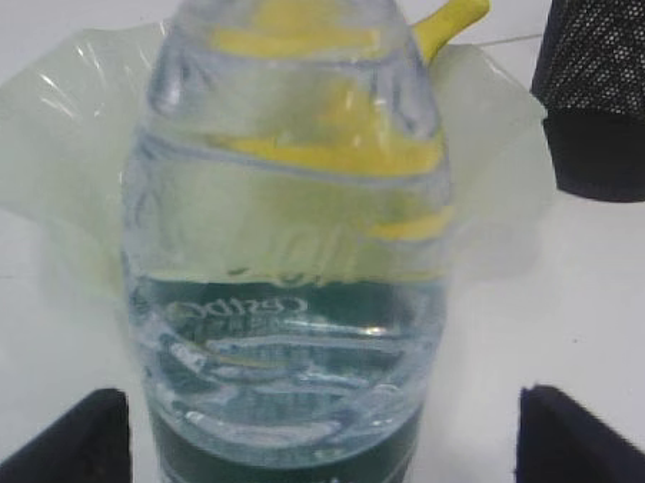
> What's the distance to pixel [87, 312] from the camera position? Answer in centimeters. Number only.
26.3
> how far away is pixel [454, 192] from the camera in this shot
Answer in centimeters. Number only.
29.7
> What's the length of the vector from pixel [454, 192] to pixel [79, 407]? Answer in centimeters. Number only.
21.6
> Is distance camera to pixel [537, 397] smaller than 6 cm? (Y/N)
N
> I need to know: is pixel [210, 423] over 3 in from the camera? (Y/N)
Y
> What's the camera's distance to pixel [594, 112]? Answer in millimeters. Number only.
312
